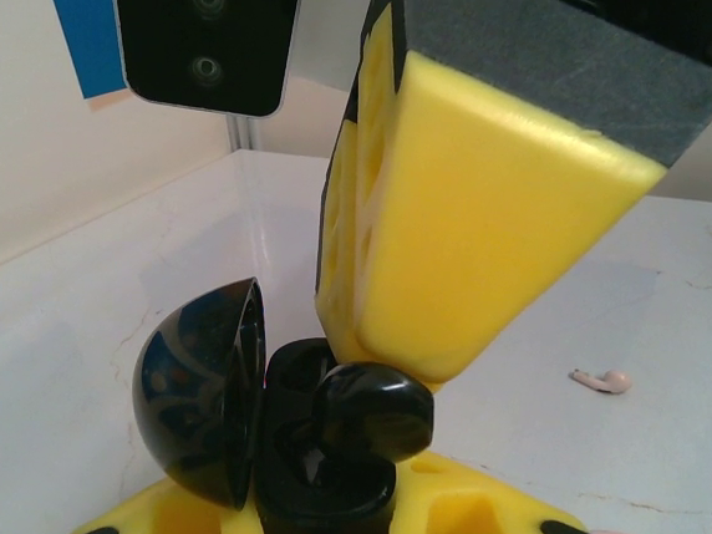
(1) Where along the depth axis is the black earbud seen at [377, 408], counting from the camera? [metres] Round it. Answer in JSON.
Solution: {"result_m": 0.06}
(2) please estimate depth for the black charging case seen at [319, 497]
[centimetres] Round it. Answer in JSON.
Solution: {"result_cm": 7}
